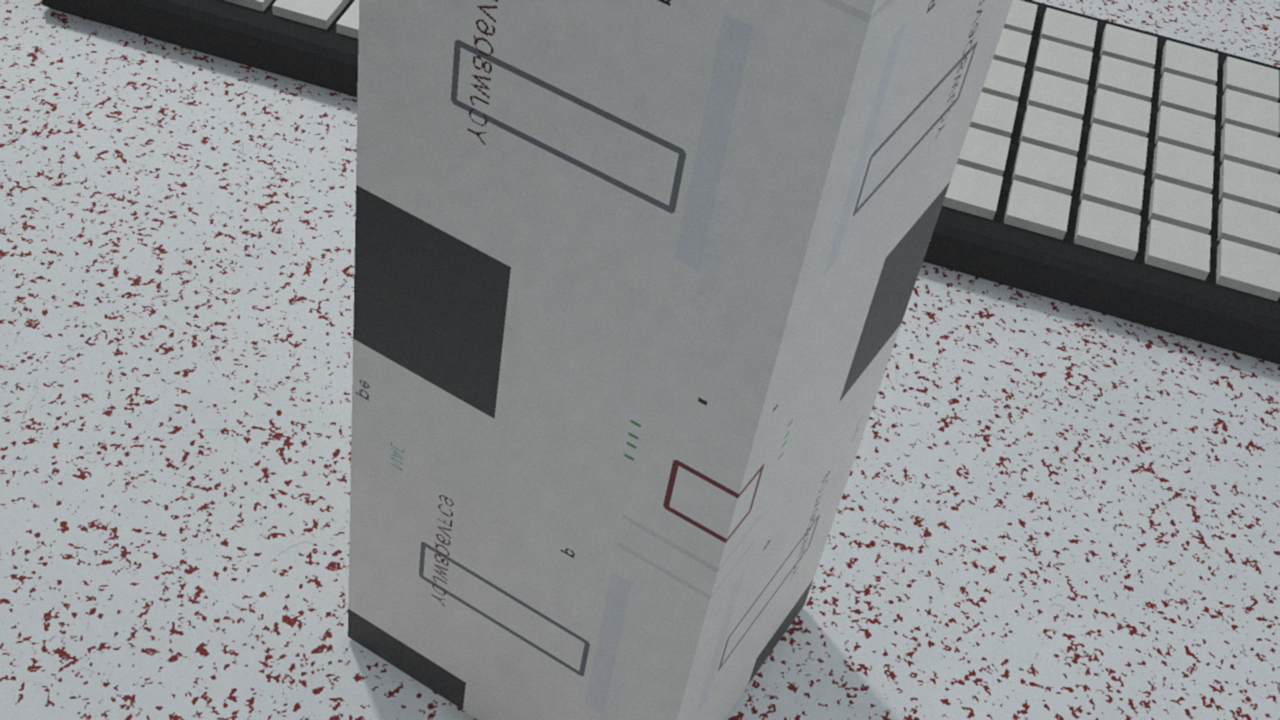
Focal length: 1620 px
> What is the depth value of the spot at pixel <884, 437> in cm? Return JSON.
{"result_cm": 38.6}
> What is the depth value of the spot at pixel <472, 166> in cm? Return JSON.
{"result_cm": 22.8}
> What is the depth value of the spot at pixel <880, 376> in cm? Return JSON.
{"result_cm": 29.5}
> What is the depth value of the spot at pixel <995, 250> in cm? Return JSON.
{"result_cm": 42.4}
> What is the depth value of the spot at pixel <1187, 0> in cm? Return JSON.
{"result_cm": 55.6}
> What is the depth value of the spot at pixel <656, 225> in cm? Return JSON.
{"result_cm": 21.5}
> Depth to the spot at pixel <1151, 303>, please. Answer in cm. Return JSON.
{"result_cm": 42.1}
> How far does the spot at pixel <1187, 0> sit from the spot at pixel <656, 225> in cm? Return JSON.
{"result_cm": 40.3}
